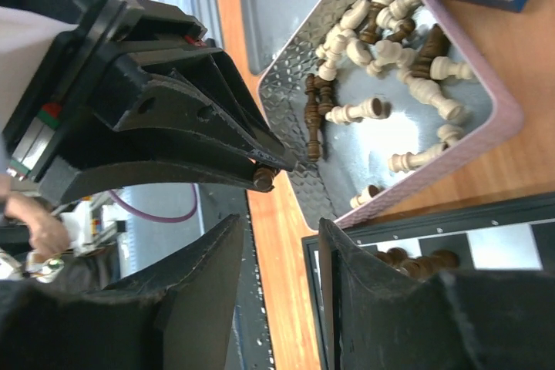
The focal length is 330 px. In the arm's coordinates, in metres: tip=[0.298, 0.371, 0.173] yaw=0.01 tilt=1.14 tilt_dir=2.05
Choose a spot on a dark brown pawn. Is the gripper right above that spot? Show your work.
Dark brown pawn: pixel (405, 28)
Going straight down, the gripper lands at: (413, 215)
Offset right in the image ≈ 0.000 m
Offset up in the image ≈ 0.141 m
Image right, in the arm's axes = (cos(yaw), sin(yaw)) = (cos(0.01), sin(0.01)) = (1.000, 0.010)
Image up, in the arm's axes = (-sin(yaw), cos(yaw)) = (-0.010, 1.000)
Move = offset right × image right + offset up × image up = 0.000 × (1.000, 0.010) + 0.141 × (-0.010, 1.000) = (-0.001, 0.141) m
Target = tip + move = (0.298, 0.371) + (-0.001, 0.141) = (0.297, 0.512) m
Length of the move = √((-0.001)² + 0.141²) = 0.141 m
Lined up (within 0.02 m)? 0.141 ≥ 0.02, so no
